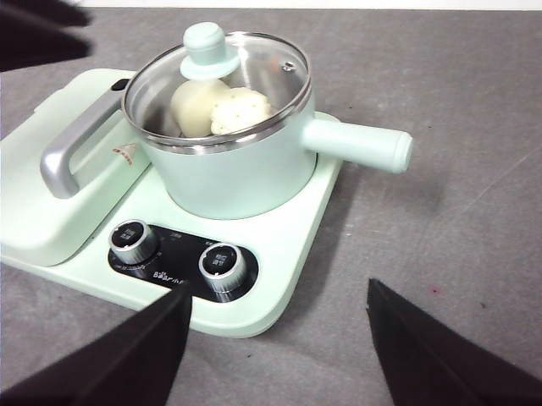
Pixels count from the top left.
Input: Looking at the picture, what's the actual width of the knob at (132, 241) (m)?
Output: About 0.038 metres
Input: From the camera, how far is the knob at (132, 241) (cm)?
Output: About 30.8 centimetres
